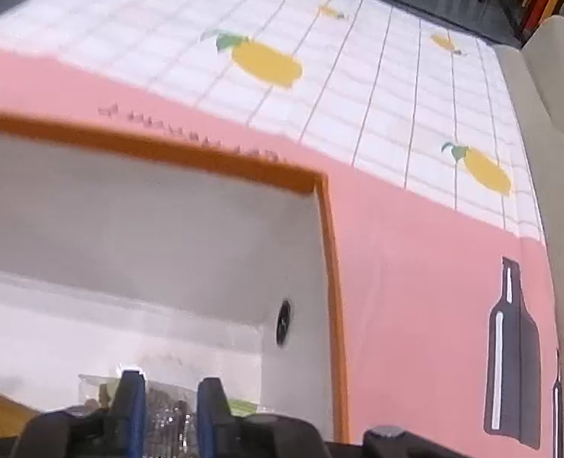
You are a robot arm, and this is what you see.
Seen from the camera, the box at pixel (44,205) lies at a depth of 25.8 centimetres.
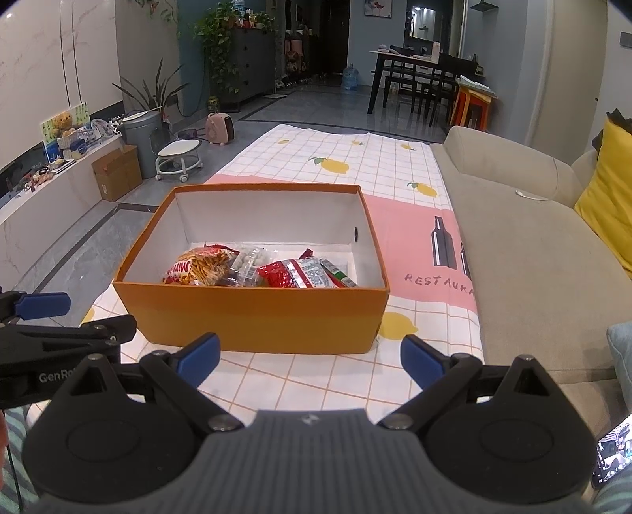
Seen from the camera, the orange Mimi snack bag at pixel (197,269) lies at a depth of 33.6 centimetres.
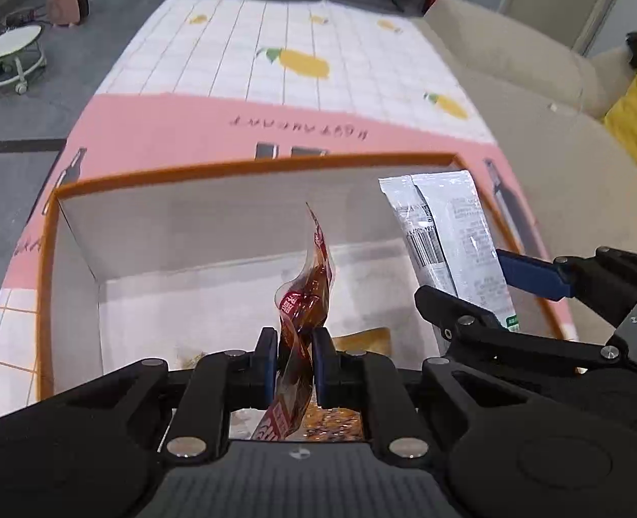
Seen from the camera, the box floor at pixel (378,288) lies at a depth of 32.8 centimetres.
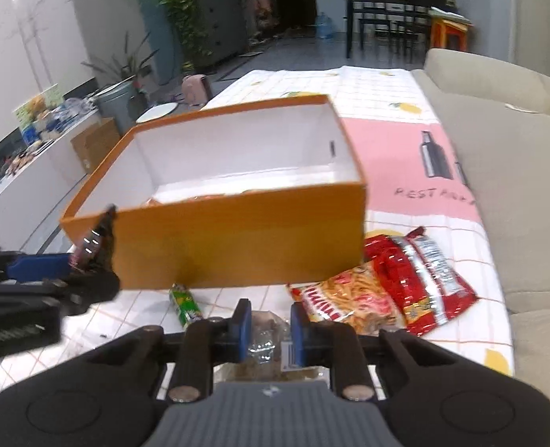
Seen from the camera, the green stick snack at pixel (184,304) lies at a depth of 26.3 centimetres.
